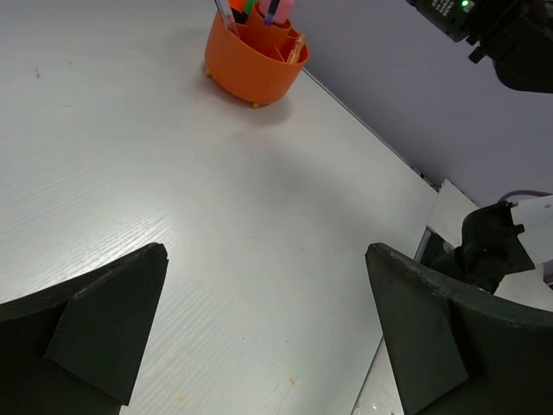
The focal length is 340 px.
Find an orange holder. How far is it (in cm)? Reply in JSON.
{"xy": [251, 73], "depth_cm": 48.2}
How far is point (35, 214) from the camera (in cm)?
30.1
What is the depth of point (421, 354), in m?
0.10
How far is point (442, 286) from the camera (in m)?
0.09
